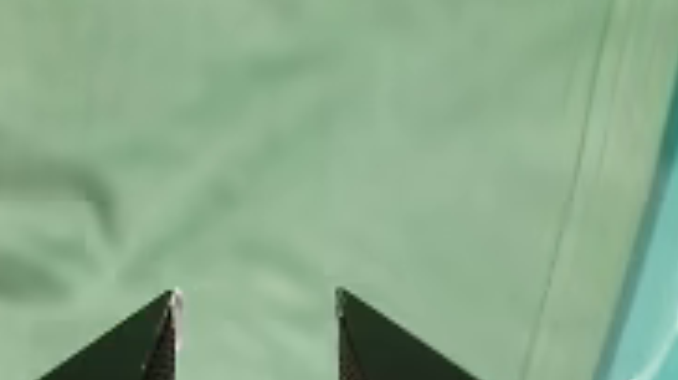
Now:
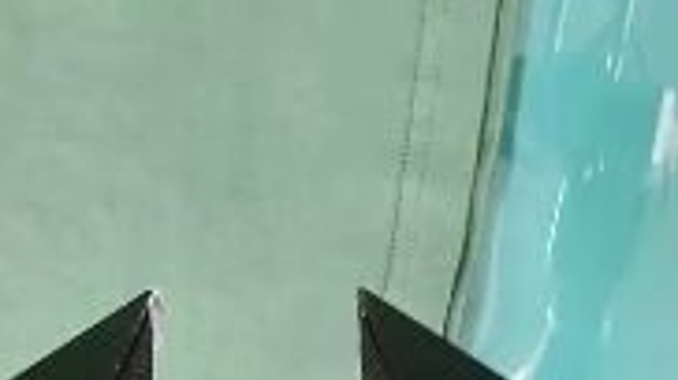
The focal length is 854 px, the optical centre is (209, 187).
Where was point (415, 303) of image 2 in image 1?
out of view
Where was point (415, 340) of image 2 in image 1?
on the gripper
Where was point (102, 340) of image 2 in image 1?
on the gripper
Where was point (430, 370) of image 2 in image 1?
on the gripper
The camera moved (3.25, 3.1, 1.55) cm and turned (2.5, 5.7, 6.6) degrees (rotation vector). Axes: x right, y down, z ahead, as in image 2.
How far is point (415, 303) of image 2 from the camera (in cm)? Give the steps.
Match in image 1: out of view, so can't triangulate
Estimated depth ≈ 28.9 cm
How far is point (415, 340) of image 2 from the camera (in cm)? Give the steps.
Match in image 1: it moves with the camera, so can't triangulate
Estimated depth ≈ 14.6 cm
